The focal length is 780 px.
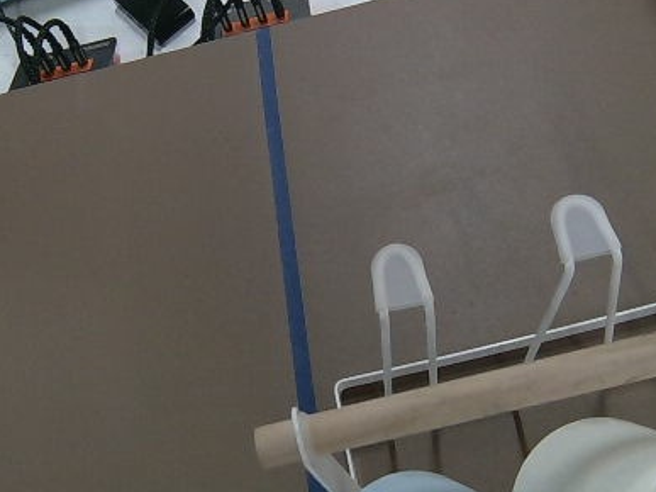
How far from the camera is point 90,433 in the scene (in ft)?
1.47

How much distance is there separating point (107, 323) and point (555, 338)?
262mm

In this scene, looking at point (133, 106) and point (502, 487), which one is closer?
point (502, 487)

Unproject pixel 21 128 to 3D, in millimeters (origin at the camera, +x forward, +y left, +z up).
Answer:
(552, 218, 84)

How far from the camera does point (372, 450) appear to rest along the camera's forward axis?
0.41 metres

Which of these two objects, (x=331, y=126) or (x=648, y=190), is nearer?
(x=648, y=190)

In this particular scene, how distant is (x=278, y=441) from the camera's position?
246mm

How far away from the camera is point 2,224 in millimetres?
522

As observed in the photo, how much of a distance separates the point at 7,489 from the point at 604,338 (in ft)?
1.13

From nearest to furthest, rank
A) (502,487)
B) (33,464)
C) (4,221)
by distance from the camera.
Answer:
1. (502,487)
2. (33,464)
3. (4,221)

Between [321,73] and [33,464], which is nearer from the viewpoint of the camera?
[33,464]

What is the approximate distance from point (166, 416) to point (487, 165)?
0.24 m

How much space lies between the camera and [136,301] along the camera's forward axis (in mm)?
479

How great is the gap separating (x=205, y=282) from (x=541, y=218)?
0.20 m

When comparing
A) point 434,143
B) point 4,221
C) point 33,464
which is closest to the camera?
point 33,464

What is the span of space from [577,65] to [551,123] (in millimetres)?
44

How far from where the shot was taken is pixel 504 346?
42.3cm

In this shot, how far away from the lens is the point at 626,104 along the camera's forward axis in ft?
1.56

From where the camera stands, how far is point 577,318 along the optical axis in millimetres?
426

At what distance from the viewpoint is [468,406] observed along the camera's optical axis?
9.57 inches

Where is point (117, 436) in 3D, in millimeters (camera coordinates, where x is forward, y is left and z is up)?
(445, 121, -110)

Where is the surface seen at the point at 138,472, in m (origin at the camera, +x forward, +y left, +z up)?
(0.434, 0.107, -0.127)

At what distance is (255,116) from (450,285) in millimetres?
176
